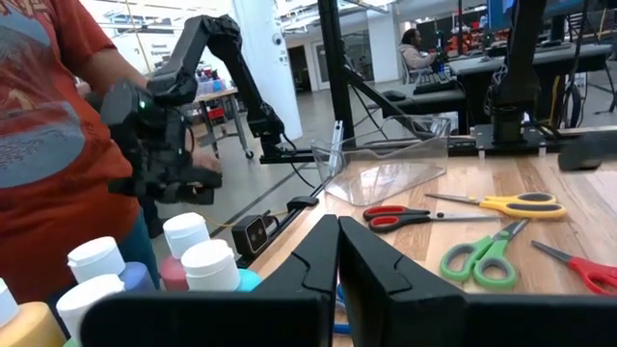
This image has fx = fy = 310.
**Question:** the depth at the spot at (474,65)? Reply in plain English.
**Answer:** 1.13 m from the camera.

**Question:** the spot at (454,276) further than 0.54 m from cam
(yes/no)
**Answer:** No

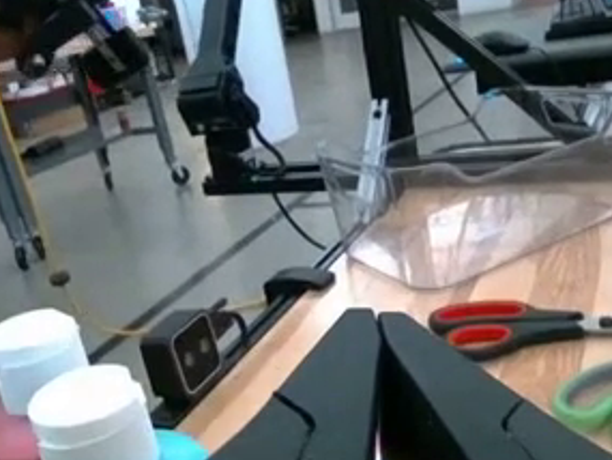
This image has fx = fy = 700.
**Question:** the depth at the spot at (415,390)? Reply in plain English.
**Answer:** 0.08 m from the camera.

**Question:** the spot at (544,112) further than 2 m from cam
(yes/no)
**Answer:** No

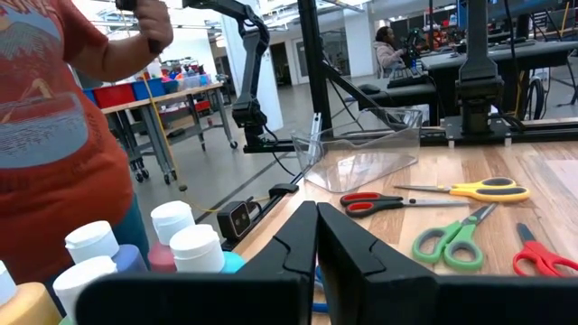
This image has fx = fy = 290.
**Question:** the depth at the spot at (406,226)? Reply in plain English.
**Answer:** 0.43 m from the camera.

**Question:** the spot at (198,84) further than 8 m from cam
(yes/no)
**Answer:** No

